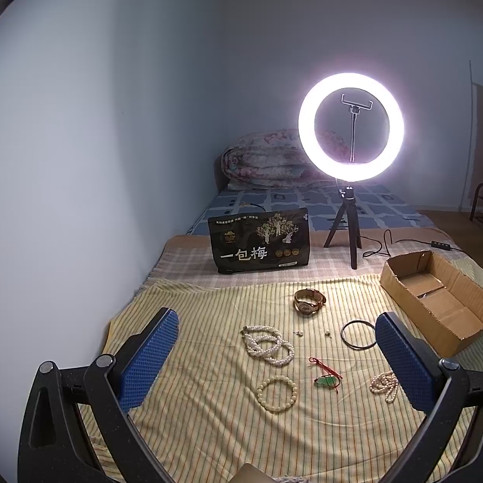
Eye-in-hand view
Query: Of the two sideways gaps around the cardboard box at <452, 310>, is the gap to the left border the smaller one?
Result: no
Query: If the camera were level and pointing due south, would the black tripod at <347, 195> be toward the east or west?
Result: west
Query: Would the test x > width / 2 evaluate to true for the cardboard box at <452, 310>?
Result: yes
